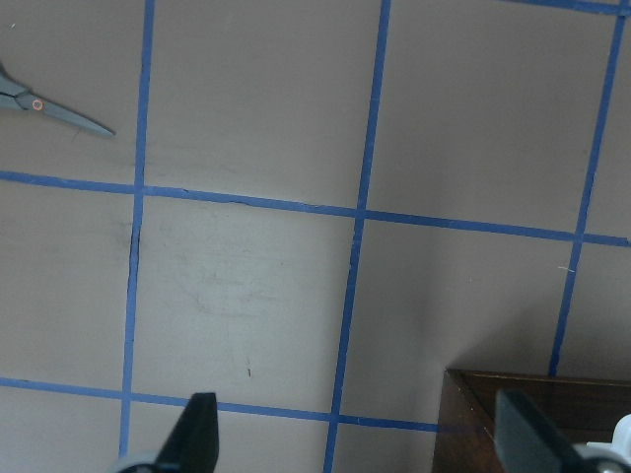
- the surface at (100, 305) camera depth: 511 mm
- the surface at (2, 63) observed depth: 478 mm
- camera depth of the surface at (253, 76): 479 mm
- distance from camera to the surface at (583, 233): 500 mm
